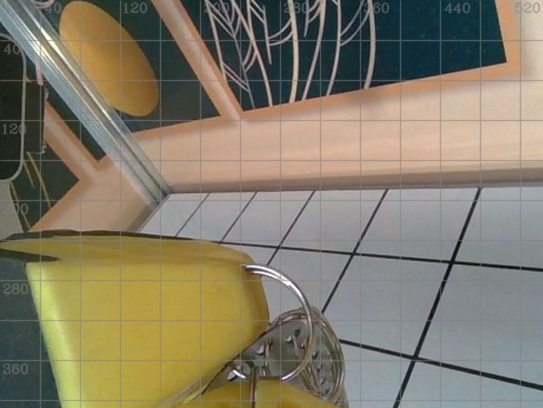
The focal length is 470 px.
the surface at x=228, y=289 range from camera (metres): 0.084
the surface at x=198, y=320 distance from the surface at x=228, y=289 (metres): 0.008
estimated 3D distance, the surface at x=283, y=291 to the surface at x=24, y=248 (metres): 0.411
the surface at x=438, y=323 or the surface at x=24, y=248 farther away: surface at x=438, y=323
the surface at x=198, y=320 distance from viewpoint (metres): 0.082
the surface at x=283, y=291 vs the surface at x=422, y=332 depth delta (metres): 0.110
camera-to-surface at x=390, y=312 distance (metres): 0.411
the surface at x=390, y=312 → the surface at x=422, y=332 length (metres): 0.036
